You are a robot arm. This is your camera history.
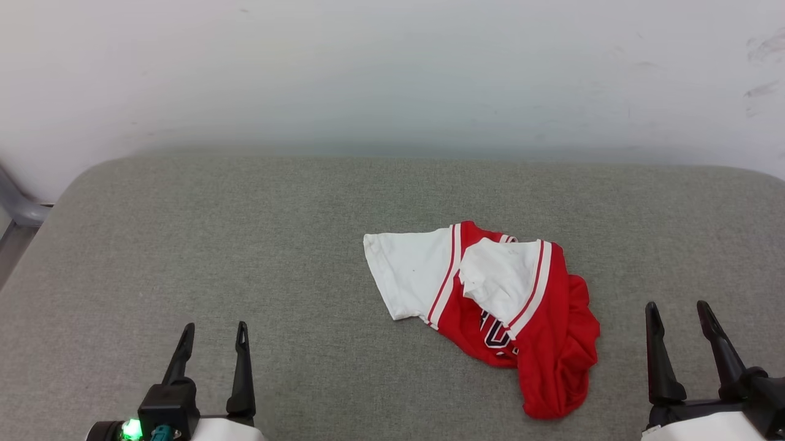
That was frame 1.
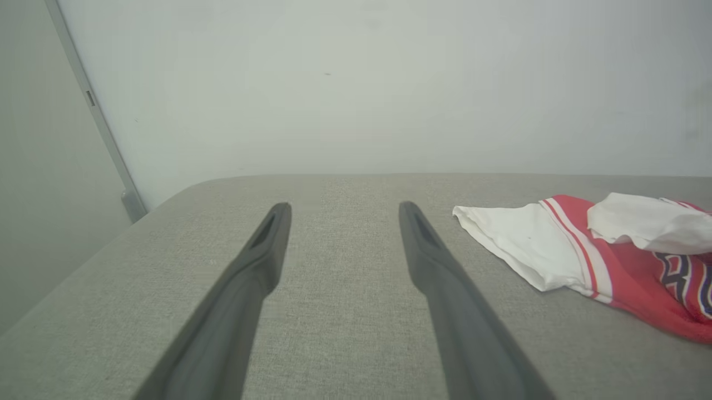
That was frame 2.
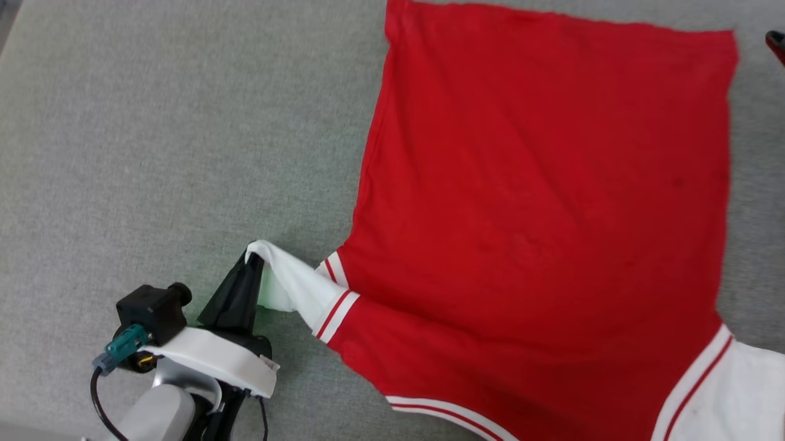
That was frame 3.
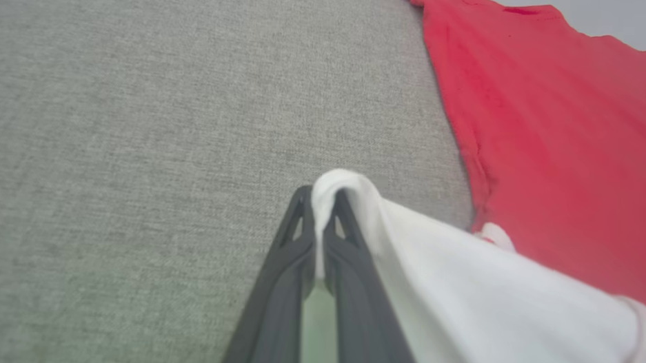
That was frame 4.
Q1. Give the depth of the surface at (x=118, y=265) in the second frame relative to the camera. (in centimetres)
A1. 31.9 centimeters

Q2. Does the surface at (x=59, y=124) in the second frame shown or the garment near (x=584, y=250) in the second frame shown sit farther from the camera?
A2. the surface at (x=59, y=124) in the second frame shown

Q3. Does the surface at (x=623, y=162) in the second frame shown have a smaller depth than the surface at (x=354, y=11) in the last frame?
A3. no

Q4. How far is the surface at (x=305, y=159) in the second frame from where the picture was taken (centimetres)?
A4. 70.6 centimeters

